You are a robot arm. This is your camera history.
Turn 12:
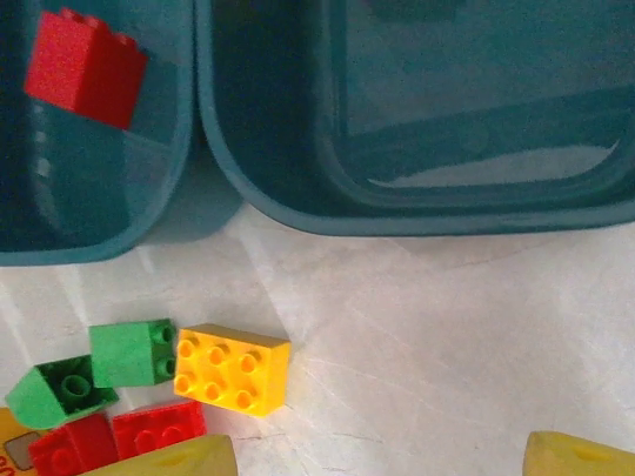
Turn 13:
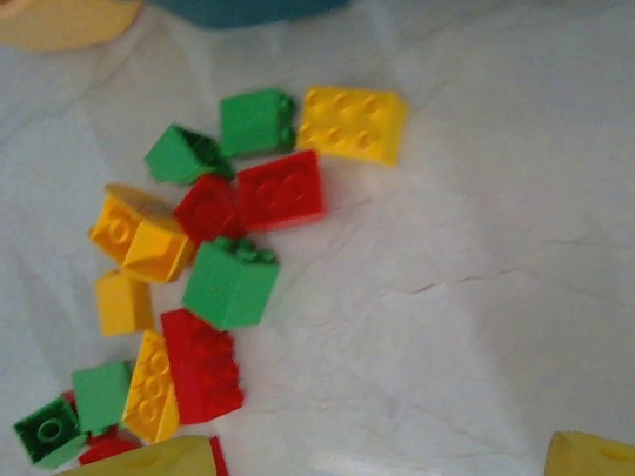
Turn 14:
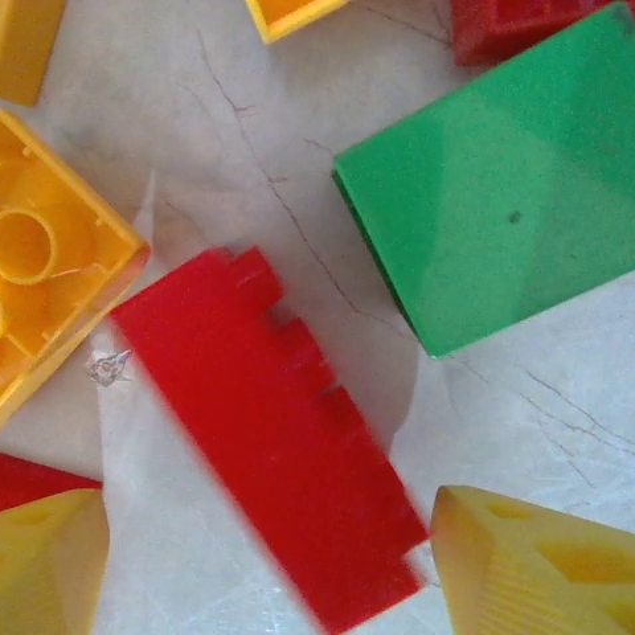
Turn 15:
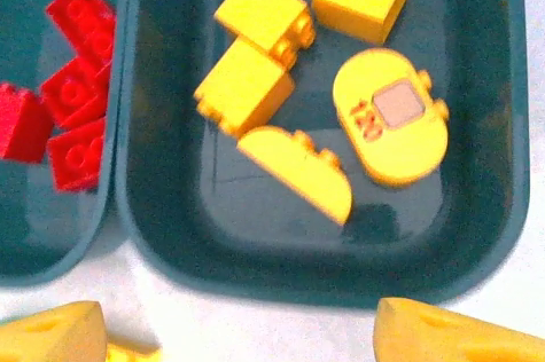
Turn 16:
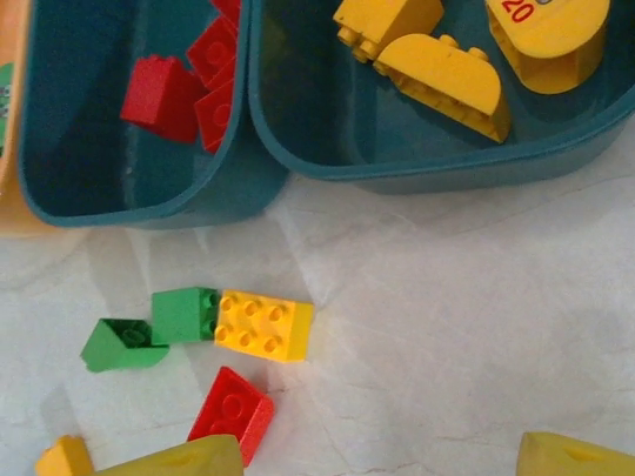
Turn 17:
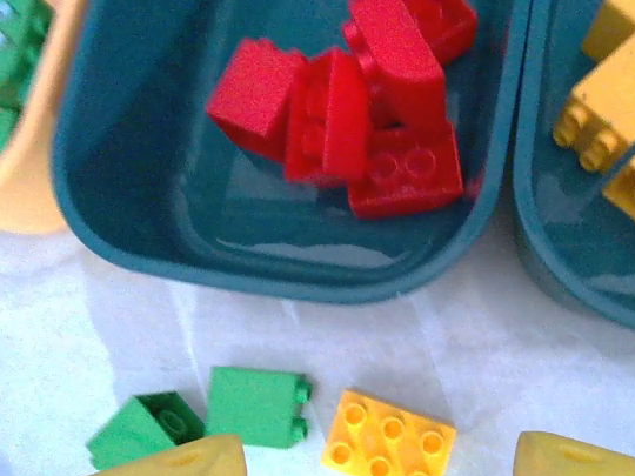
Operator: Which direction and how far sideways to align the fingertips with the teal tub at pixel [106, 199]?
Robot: Left: 10.7 centimeters
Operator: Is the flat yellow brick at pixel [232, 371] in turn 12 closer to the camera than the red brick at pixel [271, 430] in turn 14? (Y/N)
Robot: N
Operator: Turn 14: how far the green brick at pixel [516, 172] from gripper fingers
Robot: 6.8 centimeters
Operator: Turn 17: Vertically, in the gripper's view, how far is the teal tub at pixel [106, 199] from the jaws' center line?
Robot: Up: 2.2 centimeters
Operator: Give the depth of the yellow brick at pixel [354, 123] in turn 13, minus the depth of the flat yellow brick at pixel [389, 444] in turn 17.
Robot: 3.5 centimeters
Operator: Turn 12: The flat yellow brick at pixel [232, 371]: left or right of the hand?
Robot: Left
